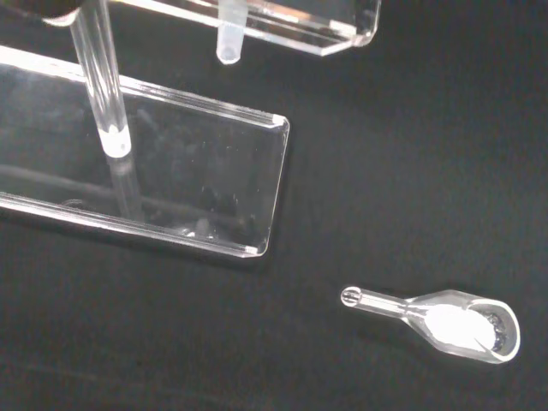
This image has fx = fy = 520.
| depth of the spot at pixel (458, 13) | 411 mm |
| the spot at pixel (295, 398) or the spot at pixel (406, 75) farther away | the spot at pixel (406, 75) |
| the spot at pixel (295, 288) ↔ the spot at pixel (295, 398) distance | 60 mm |
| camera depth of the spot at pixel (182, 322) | 289 mm |
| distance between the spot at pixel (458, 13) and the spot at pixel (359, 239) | 211 mm |
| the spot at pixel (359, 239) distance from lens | 326 mm |
